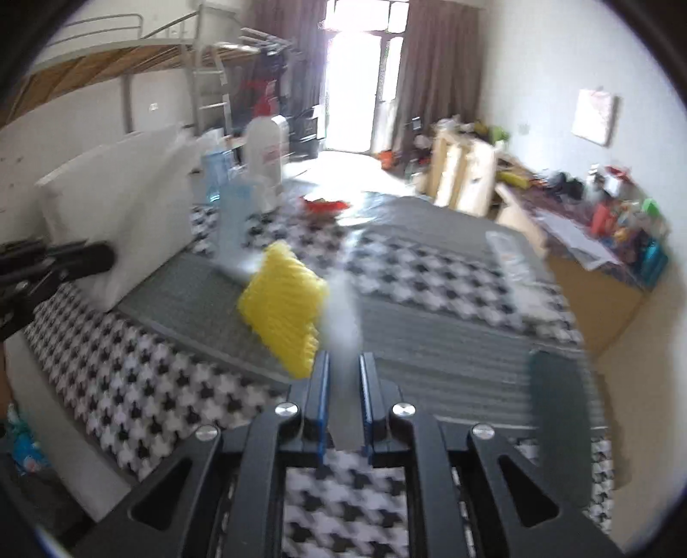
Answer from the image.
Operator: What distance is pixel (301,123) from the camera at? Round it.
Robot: around 254cm
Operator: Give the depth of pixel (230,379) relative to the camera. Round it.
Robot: around 18cm
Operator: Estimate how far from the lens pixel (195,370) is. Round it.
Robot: around 18cm
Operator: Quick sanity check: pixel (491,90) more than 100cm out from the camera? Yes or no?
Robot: yes
